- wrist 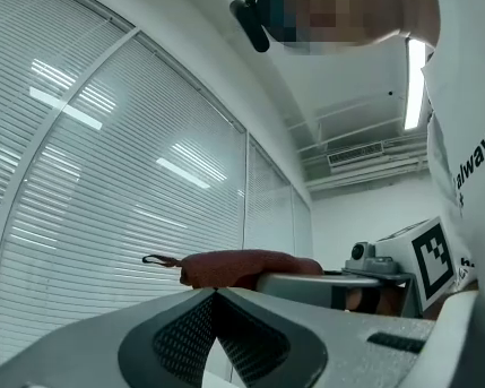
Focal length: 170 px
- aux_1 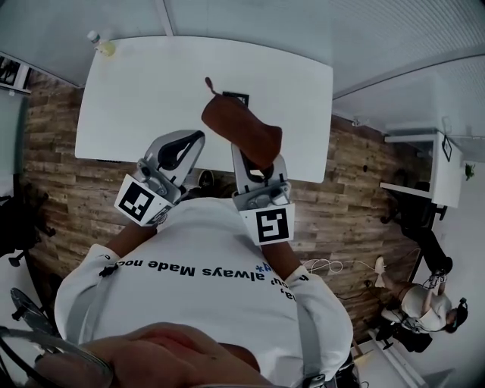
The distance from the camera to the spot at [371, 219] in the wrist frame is 2.7 meters.
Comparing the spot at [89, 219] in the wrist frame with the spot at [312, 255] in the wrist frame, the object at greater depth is the spot at [312, 255] in the wrist frame.
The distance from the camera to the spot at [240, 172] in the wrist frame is 1.2 meters.
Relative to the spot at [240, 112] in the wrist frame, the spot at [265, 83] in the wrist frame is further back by 0.7 meters.
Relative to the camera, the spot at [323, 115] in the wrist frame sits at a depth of 2.4 meters.
